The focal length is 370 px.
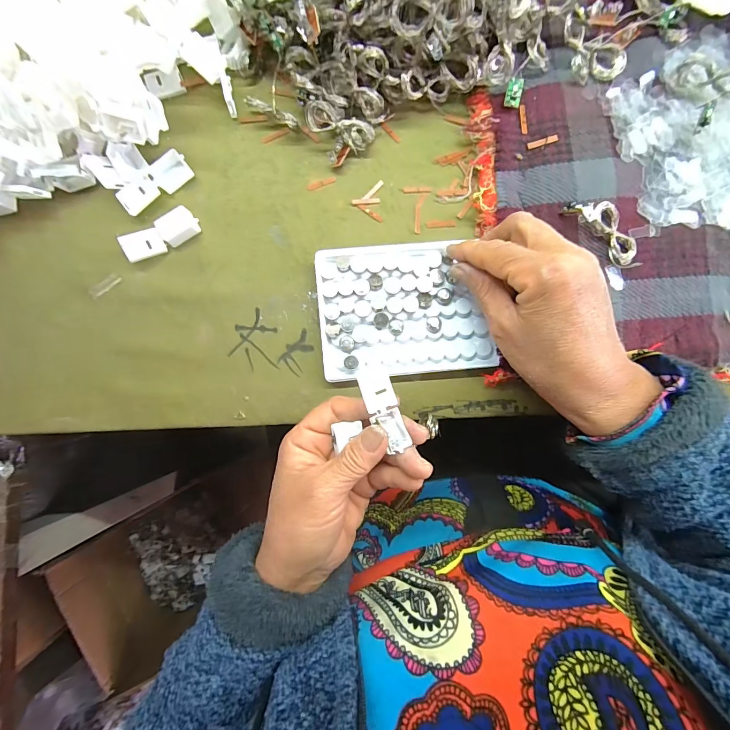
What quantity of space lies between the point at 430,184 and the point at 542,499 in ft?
1.054

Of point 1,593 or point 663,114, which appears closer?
point 663,114

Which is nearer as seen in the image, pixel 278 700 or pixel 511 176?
pixel 278 700

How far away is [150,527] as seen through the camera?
931 millimetres

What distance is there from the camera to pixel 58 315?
270 mm

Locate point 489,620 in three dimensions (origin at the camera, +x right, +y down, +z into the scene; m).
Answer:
(0.075, 0.153, 0.221)

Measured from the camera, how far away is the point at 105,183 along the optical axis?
265 millimetres

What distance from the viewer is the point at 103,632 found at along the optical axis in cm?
73.9

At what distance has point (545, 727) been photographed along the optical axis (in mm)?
174

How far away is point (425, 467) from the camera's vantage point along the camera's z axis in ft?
0.713

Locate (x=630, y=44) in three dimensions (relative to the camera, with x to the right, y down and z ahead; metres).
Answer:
(0.197, -0.238, 0.274)

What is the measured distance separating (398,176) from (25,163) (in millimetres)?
259

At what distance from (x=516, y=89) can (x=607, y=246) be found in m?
0.132

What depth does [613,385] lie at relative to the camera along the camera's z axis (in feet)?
0.695

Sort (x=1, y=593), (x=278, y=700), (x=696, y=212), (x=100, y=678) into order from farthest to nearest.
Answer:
(x=100, y=678), (x=1, y=593), (x=696, y=212), (x=278, y=700)

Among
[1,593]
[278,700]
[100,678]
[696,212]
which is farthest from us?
[100,678]

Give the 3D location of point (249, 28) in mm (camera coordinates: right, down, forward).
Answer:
(-82, -239, 261)

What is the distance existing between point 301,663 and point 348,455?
0.128 metres

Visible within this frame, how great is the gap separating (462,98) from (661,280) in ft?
0.669

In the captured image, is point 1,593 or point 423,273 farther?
point 1,593

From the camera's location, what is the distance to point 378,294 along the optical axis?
0.267 metres

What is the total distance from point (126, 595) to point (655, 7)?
1262 mm

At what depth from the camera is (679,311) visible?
0.878 feet
